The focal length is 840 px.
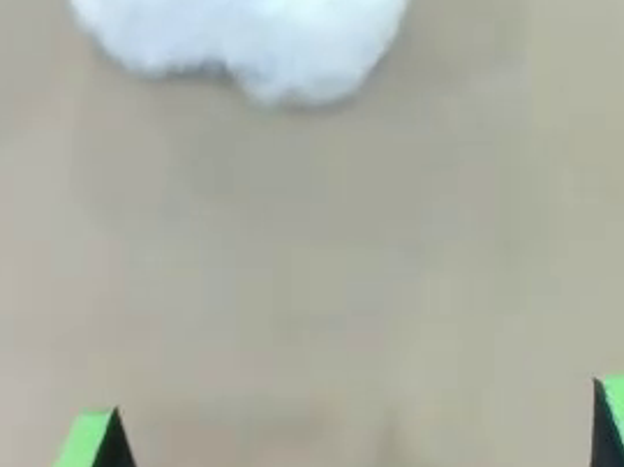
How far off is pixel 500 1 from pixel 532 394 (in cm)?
20.7

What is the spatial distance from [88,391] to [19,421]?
40 millimetres

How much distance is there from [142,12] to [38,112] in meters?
0.097

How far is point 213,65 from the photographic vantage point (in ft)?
1.391

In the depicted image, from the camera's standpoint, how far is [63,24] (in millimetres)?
433

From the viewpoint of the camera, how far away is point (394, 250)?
406mm

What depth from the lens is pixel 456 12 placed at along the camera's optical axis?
1.413 ft

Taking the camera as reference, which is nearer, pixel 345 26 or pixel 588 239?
pixel 345 26

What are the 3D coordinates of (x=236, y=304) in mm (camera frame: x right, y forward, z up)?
(-36, 402, -34)

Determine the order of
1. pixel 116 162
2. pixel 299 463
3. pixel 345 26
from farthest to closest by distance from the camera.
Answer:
pixel 116 162, pixel 299 463, pixel 345 26

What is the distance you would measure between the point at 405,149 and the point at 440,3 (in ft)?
0.277

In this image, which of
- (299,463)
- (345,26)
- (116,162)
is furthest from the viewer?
(116,162)

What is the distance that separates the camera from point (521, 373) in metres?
0.394

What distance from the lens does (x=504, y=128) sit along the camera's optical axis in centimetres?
41.8

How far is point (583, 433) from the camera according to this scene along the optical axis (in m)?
0.387

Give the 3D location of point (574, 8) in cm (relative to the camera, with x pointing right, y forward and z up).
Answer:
(14.3, 43.2, 12.2)

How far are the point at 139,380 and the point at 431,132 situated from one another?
18.9cm

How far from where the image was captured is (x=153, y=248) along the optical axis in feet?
1.338

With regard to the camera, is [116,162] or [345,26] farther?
[116,162]

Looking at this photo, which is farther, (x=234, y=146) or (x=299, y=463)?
(x=234, y=146)

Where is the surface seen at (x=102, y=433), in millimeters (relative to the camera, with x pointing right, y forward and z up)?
(-35, 136, -34)

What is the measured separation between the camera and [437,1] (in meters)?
0.433

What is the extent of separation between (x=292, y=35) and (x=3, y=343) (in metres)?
0.207
